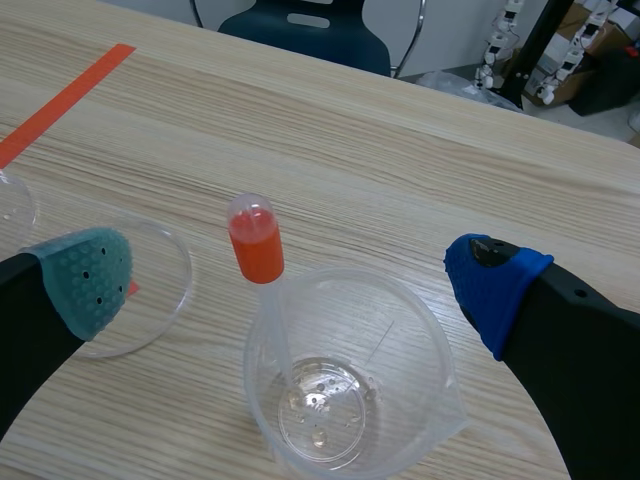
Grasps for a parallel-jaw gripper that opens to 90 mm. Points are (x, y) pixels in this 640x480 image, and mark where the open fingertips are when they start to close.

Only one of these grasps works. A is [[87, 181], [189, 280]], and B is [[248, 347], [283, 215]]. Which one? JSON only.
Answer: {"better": "B", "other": "finger_hits_object"}

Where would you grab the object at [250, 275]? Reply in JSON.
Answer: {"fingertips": [[196, 275], [315, 269]]}

